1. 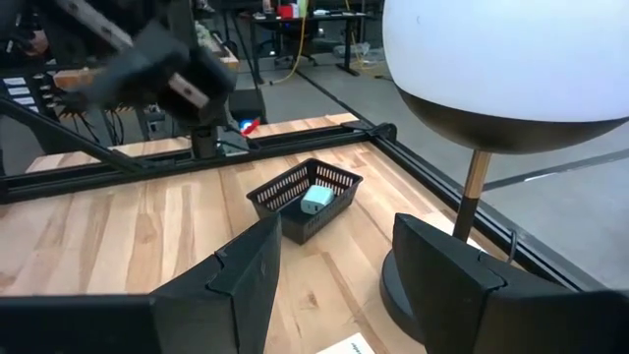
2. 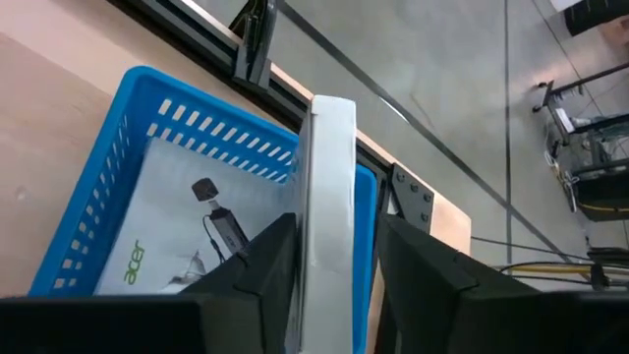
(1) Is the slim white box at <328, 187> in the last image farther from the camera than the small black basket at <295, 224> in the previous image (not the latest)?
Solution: Nope
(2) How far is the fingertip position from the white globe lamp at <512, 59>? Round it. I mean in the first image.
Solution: Approximately 6 inches
